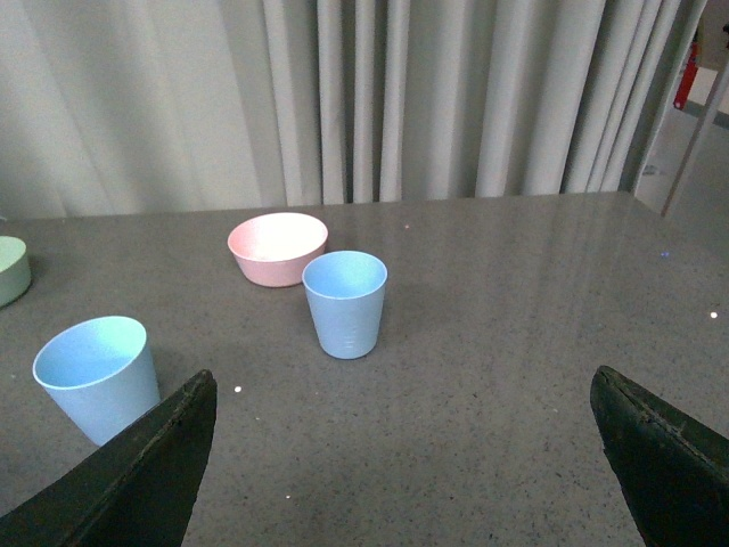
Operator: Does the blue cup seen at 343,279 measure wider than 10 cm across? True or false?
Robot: false
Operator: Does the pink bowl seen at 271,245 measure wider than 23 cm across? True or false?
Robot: false
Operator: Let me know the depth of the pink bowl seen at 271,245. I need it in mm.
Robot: ~594 mm
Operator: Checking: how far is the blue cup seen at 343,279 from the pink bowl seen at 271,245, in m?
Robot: ~0.183 m
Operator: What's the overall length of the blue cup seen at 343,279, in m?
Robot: ~0.103 m
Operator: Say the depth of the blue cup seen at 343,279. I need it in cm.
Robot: ~44.9 cm
